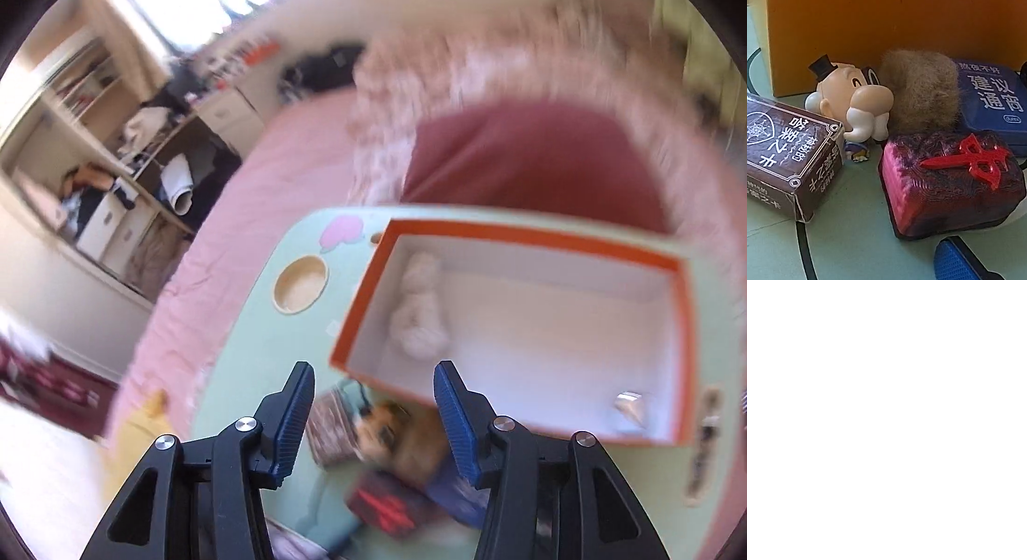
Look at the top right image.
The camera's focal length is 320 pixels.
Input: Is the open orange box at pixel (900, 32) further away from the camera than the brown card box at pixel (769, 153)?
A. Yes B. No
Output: A
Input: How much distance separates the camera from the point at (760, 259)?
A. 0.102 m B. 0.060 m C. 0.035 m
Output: A
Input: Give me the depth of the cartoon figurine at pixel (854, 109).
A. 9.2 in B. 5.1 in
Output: B
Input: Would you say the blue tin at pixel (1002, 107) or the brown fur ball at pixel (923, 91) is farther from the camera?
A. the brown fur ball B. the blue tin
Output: B
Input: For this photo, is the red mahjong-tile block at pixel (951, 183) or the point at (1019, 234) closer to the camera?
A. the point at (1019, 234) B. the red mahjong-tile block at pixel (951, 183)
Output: B
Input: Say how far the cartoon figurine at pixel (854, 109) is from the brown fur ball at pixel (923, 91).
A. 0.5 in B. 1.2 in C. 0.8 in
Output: B
